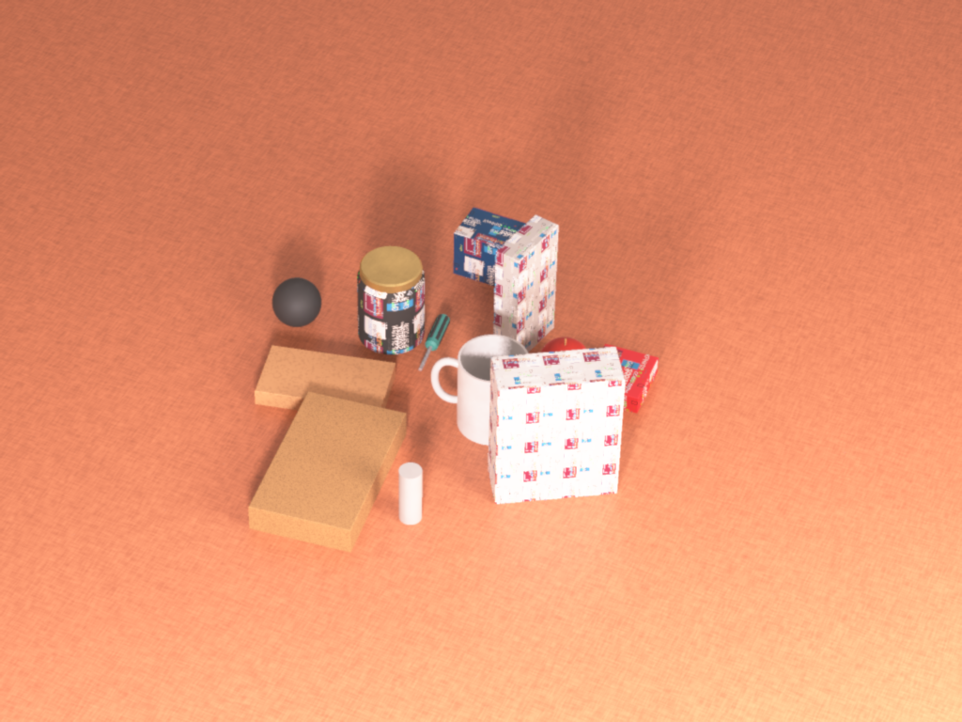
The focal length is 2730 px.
[request] How far is the surface at [753, 356] from where the picture was taken?
[reply] Approximately 12.0 ft
[request] So how far away from us is the screwdriver at [435, 336] in this picture?
[reply] Approximately 12.0 ft
[request] Quick one: depth of the jar at [391, 300]?
[reply] Approximately 11.7 ft
